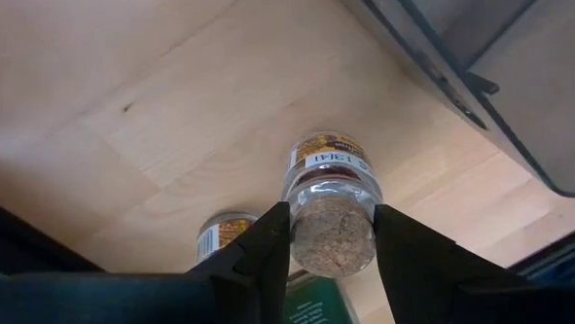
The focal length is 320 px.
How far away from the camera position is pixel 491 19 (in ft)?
0.47

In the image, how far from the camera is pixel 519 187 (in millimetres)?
210

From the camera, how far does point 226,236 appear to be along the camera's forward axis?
0.518ft

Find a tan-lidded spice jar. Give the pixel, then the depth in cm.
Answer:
(329, 214), 10.0 cm

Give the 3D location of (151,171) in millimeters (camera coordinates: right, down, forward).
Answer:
(-64, 5, 150)

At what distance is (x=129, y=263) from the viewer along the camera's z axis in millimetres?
176

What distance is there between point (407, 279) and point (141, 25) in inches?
4.88

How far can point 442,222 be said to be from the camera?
0.21 metres

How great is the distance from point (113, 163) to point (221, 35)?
76mm

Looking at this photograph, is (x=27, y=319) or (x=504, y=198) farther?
(x=504, y=198)

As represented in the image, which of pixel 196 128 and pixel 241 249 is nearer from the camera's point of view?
pixel 241 249

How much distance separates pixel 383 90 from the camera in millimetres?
152

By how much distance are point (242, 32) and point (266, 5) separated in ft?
0.04

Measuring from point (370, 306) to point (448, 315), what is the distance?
209mm

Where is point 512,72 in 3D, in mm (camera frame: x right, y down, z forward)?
(117, -47, 160)

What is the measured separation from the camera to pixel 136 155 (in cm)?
14.5

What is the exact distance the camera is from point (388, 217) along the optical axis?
9.1 cm

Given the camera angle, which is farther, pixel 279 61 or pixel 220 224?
pixel 220 224
